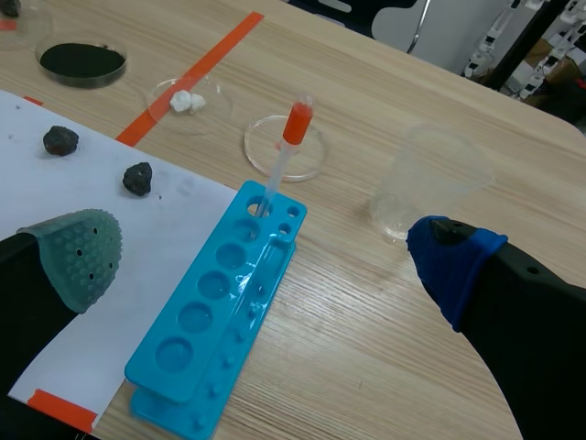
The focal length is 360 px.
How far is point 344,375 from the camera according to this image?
10.77 inches

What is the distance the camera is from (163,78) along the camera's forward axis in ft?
1.343

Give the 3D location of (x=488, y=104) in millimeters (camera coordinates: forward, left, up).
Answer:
(532, -285, 170)

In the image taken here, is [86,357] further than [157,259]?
No

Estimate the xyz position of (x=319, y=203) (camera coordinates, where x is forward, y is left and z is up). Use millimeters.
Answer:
(360, -20, 14)

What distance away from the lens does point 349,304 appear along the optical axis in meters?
0.306

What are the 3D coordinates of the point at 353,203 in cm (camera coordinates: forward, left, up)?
(37.0, -5.7, 1.5)

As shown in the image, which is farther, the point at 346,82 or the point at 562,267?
the point at 346,82

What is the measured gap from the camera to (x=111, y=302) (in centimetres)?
26.4

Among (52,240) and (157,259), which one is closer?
(52,240)

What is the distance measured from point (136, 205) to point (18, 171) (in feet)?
0.341

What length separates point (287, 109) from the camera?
42.7cm

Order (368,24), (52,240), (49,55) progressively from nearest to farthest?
1. (52,240)
2. (49,55)
3. (368,24)

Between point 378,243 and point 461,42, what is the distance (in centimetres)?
168.9

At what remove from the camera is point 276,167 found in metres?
0.227

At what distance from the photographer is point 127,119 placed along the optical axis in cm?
36.3

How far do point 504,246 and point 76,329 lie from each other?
273 millimetres

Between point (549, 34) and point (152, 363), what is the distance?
2000 millimetres

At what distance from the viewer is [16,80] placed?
1.176 feet

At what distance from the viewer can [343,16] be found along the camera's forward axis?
111.1 centimetres

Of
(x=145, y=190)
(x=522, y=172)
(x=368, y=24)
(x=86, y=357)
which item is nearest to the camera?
(x=86, y=357)

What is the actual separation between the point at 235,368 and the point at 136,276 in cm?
10.7

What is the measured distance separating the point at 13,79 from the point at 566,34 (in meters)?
1.939
